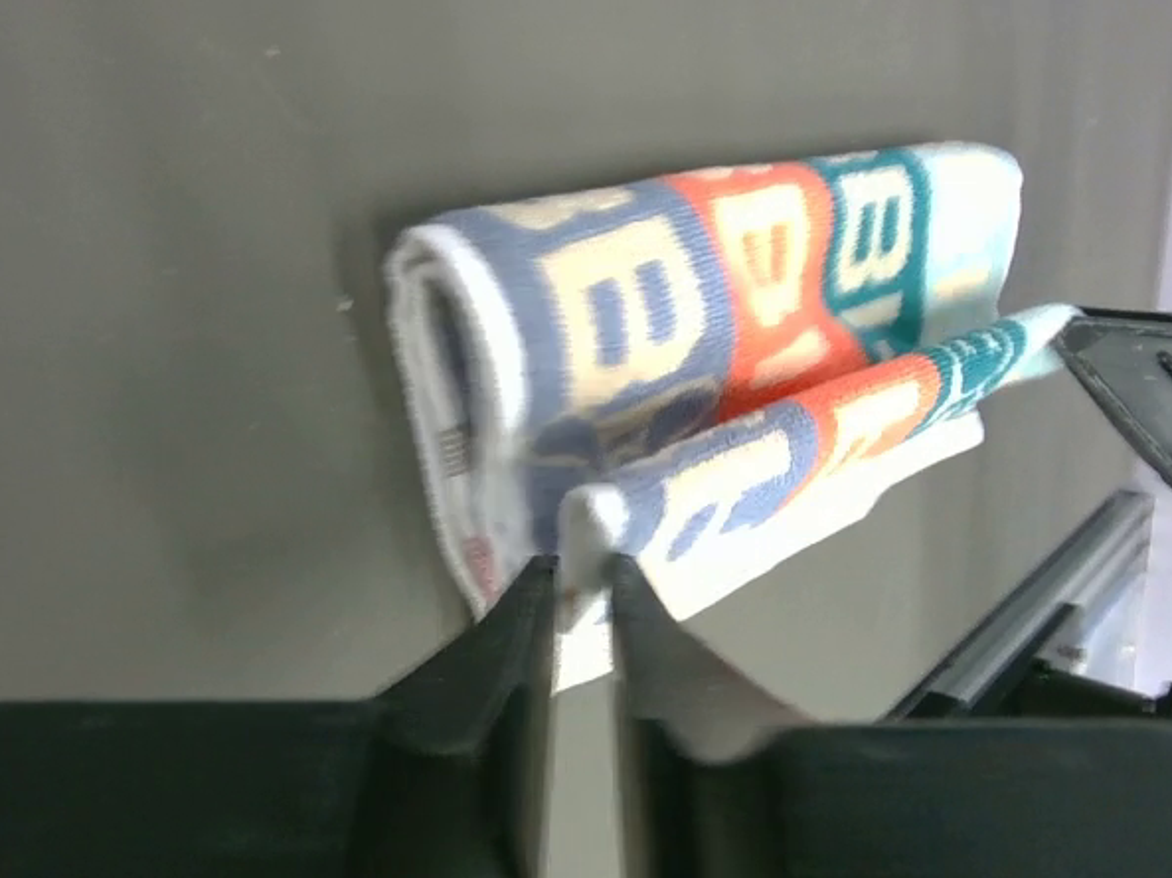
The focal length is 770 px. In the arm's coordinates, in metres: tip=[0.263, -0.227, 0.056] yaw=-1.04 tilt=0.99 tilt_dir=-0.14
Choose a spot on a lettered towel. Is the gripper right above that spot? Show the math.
Lettered towel: at (593, 341)
Spot straight below the gripper: (572, 572)
Error right in the picture ≈ 0.019 m
Error up in the picture ≈ 0.044 m
Picture right, in the arm's axes = (cos(yaw), sin(yaw)) = (cos(-1.04), sin(-1.04)) = (0.506, -0.862)
Picture up, in the arm's axes = (-sin(yaw), cos(yaw)) = (0.862, 0.506)
Move = error right · picture right + error up · picture up = 0.019 · (0.506, -0.862) + 0.044 · (0.862, 0.506) = (0.048, 0.006) m
New position = tip + move = (0.263, -0.227) + (0.048, 0.006) = (0.311, -0.221) m
Length of the move = √(0.048² + 0.006²) = 0.048 m
Lined up (within 0.02 m)? 0.048 ≥ 0.02, so no
